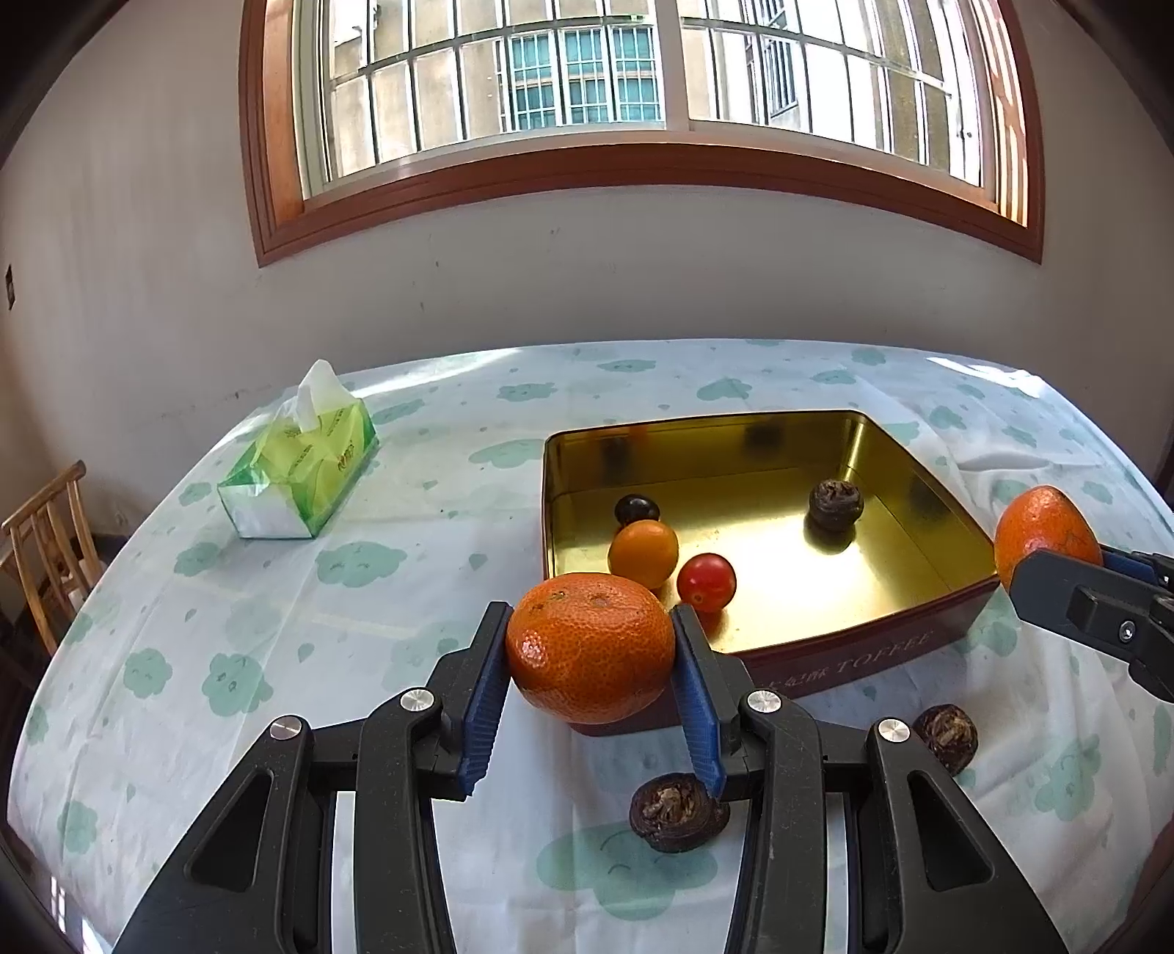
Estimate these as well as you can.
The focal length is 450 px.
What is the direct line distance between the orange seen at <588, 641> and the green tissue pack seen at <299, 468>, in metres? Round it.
roughly 0.29 m
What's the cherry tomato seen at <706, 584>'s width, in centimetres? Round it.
roughly 3 cm
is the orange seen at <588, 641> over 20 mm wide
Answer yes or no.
yes
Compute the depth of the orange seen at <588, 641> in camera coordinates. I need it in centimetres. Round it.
roughly 9 cm
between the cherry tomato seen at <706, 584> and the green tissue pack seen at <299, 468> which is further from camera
the green tissue pack
